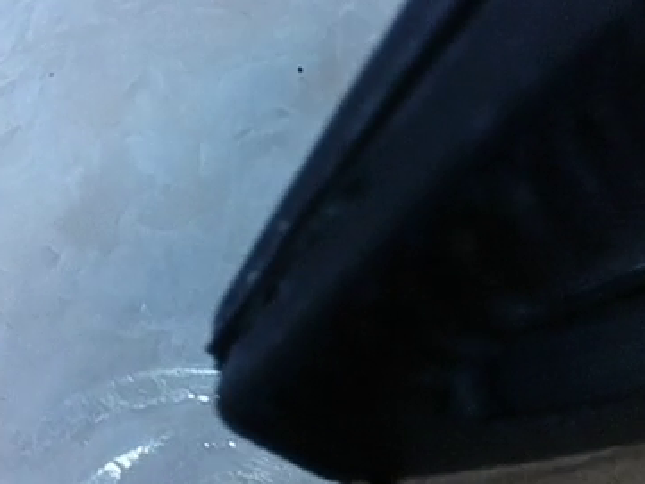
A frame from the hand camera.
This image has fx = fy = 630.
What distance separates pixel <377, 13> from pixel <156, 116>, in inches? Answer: 3.2in
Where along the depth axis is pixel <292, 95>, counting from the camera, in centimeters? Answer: 19.1cm
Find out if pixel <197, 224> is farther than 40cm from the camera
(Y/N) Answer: N
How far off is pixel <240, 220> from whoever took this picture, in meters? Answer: 0.173m
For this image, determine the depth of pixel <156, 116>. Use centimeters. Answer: 19.2cm
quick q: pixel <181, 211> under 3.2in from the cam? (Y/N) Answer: N
